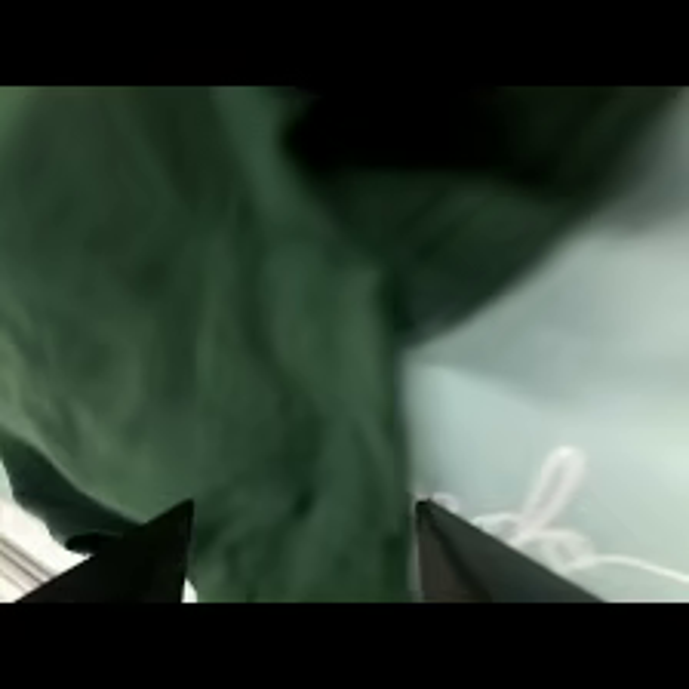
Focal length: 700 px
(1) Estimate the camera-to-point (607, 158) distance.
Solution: 135 millimetres.
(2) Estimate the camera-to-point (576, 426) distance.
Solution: 166 millimetres.
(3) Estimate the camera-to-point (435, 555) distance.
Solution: 179 millimetres.
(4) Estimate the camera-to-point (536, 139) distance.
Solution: 143 millimetres.
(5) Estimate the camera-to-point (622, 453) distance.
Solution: 161 millimetres.
